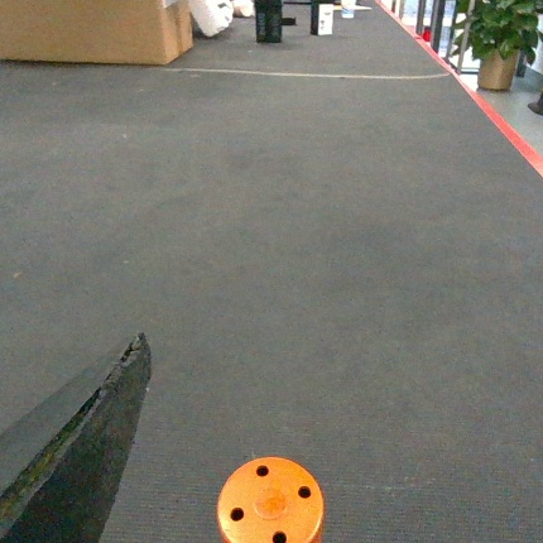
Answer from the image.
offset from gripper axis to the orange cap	0.019 m to the left and 0.139 m down
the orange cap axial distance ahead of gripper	0.061 m
